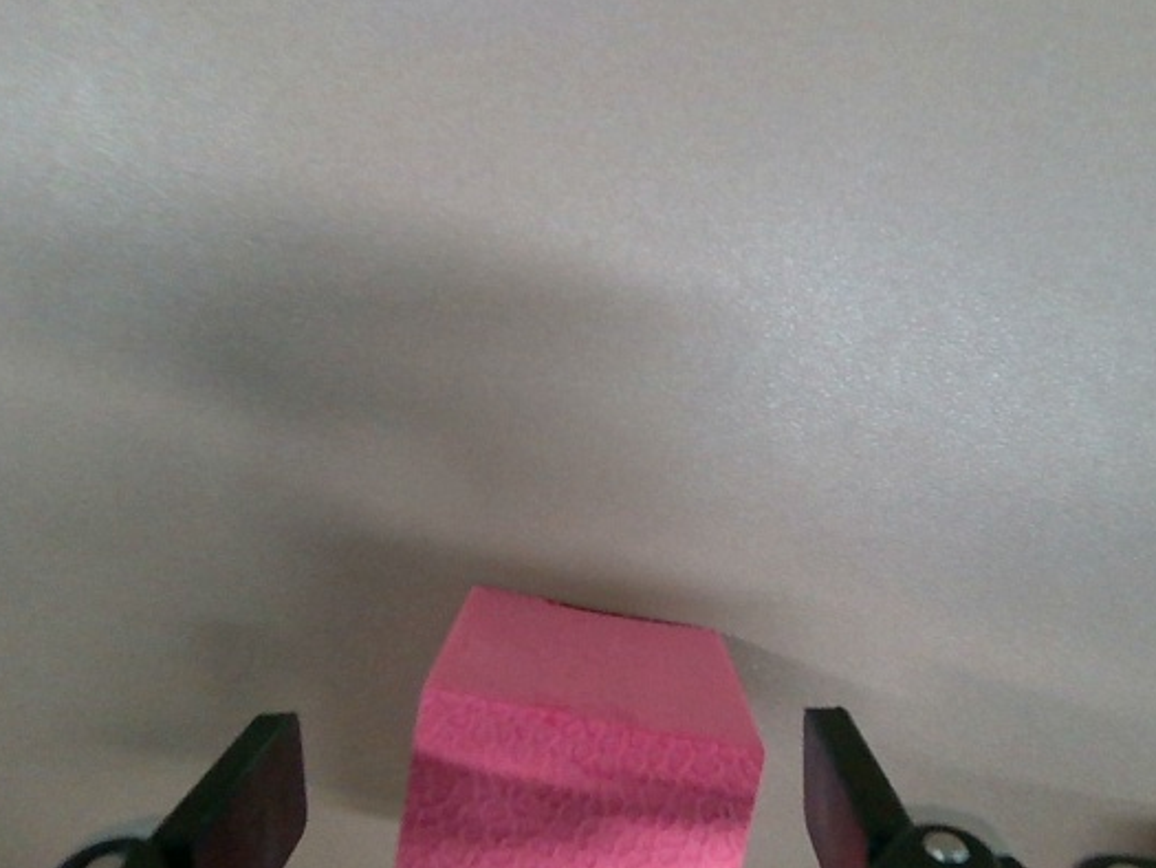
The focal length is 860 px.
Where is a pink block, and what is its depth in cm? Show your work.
Position in the image: (589, 772)
Edge pixels: (415, 759), (751, 808)
Size in the image = sqrt((751 - 415)**2 + (808 - 759)**2) = 340 px
True size ~ 5.7 cm
Depth = focal length * true size / size in the image = 860 * 5.7 / 340 = 14.4 cm
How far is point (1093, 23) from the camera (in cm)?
18.6
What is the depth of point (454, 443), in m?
0.20
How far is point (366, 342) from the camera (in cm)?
19.6
